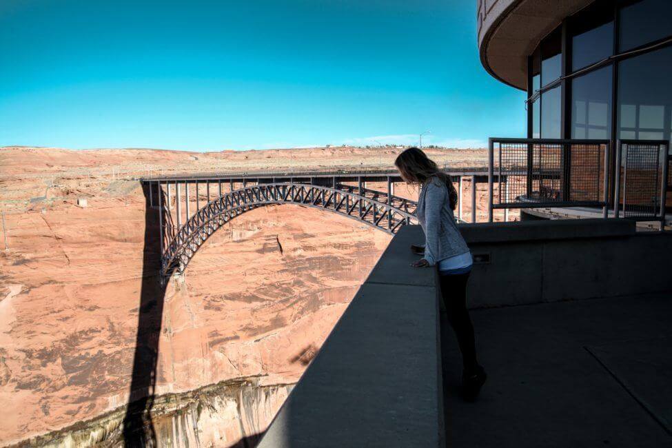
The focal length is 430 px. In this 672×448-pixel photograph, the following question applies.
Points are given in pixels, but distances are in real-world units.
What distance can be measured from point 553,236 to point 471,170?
52.2 feet

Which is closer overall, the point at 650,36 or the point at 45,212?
the point at 650,36

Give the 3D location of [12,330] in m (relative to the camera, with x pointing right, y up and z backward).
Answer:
(-14.79, -4.87, -19.86)

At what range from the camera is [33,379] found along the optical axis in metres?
19.0

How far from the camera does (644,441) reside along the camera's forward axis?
78.2 inches

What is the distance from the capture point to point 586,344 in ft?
10.1

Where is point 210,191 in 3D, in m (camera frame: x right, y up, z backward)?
(-8.41, 2.15, -29.11)

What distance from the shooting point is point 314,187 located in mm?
18219

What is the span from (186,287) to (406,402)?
992 inches

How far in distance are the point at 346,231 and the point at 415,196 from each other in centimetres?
545

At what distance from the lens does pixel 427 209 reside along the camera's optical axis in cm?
245

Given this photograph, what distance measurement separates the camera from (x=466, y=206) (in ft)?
85.4

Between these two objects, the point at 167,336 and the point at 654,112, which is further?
the point at 167,336

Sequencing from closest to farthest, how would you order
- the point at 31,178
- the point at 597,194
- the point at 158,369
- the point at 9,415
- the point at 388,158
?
the point at 597,194 → the point at 9,415 → the point at 158,369 → the point at 31,178 → the point at 388,158

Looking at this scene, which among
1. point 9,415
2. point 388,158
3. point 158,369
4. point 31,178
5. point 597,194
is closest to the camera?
point 597,194

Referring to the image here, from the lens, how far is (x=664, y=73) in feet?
17.4

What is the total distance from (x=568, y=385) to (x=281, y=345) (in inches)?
825

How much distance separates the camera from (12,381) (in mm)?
18797

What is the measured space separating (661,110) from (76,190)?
27707 millimetres

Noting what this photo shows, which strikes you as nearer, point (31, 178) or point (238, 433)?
point (238, 433)

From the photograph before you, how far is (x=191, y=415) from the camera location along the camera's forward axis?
19.2 metres

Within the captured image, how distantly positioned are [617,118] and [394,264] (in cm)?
480

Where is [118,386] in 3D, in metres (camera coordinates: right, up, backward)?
(-10.08, -7.51, -20.09)
